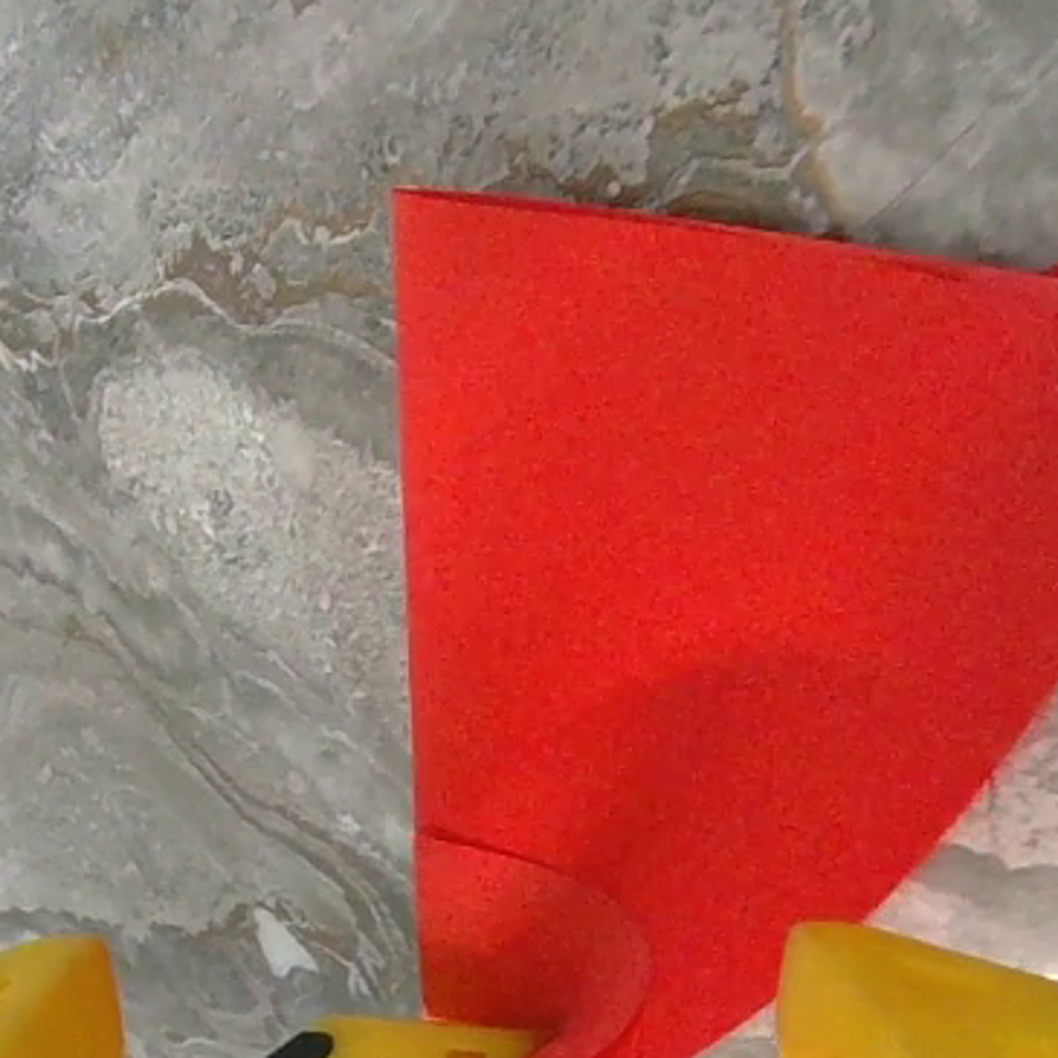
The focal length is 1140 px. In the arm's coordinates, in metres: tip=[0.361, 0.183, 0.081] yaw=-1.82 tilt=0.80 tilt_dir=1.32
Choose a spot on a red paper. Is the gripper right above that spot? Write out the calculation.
Red paper: pixel (778, 514)
Going straight down, the gripper lands at: (820, 699)
Error right in the image ≈ -0.008 m
Error up in the image ≈ 0.022 m
Image right, in the arm's axes = (cos(yaw), sin(yaw)) = (cos(-1.82), sin(-1.82)) = (-0.247, -0.969)
Image up, in the arm's axes = (-sin(yaw), cos(yaw)) = (0.969, -0.247)
Move = error right × image right + error up × image up = -0.008 × (-0.247, -0.969) + 0.022 × (0.969, -0.247) = (0.023, 0.002) m
Goal = tip + move = (0.361, 0.183) + (0.023, 0.002) = (0.384, 0.185) m
Distance to move = √(0.023² + 0.002²) = 0.023 m
Lined up (within 0.02 m)? 0.023 ≥ 0.02, so no
